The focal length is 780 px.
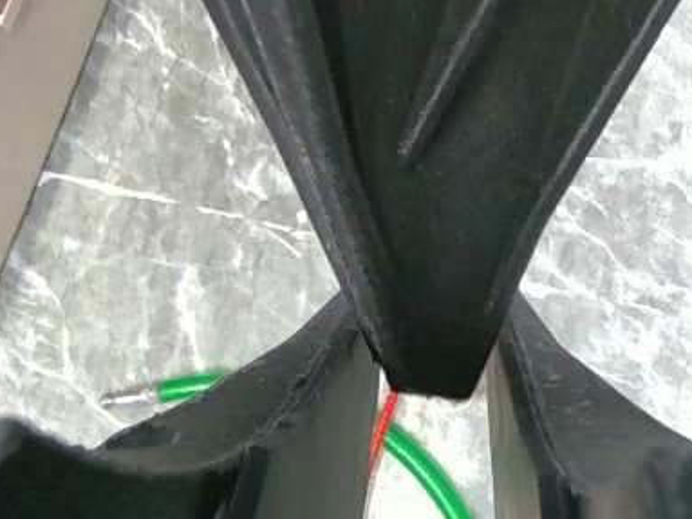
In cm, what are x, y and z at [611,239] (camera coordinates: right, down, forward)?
(15.0, -1.1, 42.4)

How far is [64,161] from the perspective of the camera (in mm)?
495

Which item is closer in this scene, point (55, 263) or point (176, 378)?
point (176, 378)

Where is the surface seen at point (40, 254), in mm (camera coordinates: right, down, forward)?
(-174, -4, 485)

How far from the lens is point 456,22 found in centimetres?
9.4

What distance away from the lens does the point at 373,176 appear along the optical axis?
0.319ft

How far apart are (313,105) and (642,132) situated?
39.0 cm

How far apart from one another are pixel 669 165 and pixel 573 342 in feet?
0.385

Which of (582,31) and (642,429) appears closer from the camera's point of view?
(642,429)

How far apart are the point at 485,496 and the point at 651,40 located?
0.352m

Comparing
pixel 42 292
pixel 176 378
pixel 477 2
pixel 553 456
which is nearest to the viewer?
pixel 553 456

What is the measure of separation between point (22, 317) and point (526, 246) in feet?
1.401

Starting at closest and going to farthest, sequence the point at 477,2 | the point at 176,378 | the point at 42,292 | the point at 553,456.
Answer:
1. the point at 553,456
2. the point at 477,2
3. the point at 176,378
4. the point at 42,292

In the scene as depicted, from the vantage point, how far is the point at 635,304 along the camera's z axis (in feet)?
1.362

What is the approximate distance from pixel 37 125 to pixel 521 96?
42.4 cm

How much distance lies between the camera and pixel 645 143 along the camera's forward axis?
1.415 feet

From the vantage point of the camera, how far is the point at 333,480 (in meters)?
0.101

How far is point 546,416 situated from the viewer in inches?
3.19

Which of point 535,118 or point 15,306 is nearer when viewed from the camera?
point 535,118

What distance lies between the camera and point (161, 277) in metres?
0.469

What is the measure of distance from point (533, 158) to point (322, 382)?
0.133 ft

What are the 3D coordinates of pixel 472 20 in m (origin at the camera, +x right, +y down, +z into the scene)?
(0.015, -0.029, 0.092)

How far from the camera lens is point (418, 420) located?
0.425m
